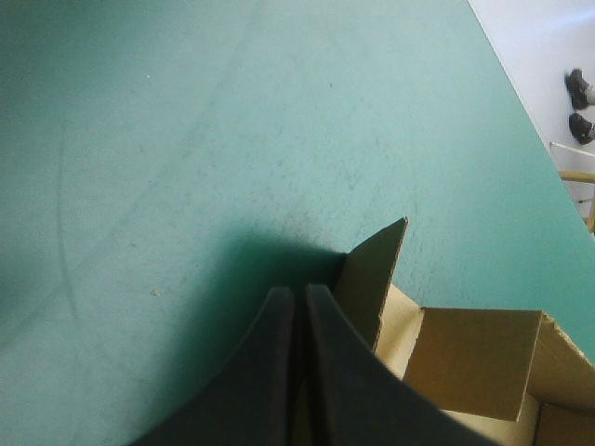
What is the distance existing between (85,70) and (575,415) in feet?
1.732

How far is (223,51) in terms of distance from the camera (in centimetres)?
28.9

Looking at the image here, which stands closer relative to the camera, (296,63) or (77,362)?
(77,362)

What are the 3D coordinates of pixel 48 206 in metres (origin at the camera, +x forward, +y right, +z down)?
(0.216, -0.114, 0.003)

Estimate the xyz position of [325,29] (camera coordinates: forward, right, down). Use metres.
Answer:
(0.351, 0.024, -0.130)

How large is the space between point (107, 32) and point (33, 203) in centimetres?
9.7

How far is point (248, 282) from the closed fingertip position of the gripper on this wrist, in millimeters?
172

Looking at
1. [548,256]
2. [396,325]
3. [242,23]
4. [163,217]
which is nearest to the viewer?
[163,217]

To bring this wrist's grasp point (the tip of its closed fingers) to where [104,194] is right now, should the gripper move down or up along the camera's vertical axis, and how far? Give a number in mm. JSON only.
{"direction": "up", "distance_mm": 34}

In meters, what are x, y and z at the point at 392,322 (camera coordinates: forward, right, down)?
(0.366, 0.078, 0.098)

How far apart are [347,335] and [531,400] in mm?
475

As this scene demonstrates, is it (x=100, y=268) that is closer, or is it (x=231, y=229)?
(x=100, y=268)

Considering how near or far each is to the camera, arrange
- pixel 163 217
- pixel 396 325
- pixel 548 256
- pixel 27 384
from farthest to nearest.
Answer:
pixel 548 256 → pixel 396 325 → pixel 163 217 → pixel 27 384

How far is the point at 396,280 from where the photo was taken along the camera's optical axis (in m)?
0.386

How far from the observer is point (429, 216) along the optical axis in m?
0.425

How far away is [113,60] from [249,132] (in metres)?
0.090

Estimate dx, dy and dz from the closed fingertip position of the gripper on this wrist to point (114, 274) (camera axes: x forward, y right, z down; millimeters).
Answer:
(114, -92, 6)

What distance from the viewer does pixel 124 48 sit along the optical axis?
246 mm

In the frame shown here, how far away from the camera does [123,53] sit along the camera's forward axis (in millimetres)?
246

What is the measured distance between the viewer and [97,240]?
0.230m

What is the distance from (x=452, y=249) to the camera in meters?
0.447

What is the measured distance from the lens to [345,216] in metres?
0.350

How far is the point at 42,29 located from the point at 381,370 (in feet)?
0.736

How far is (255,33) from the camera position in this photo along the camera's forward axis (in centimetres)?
30.6

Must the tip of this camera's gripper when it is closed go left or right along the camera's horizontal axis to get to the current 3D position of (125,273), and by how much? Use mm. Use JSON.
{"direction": "left", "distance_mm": 88}

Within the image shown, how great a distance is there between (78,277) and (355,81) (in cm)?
25.1

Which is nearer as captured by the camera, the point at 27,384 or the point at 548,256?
the point at 27,384
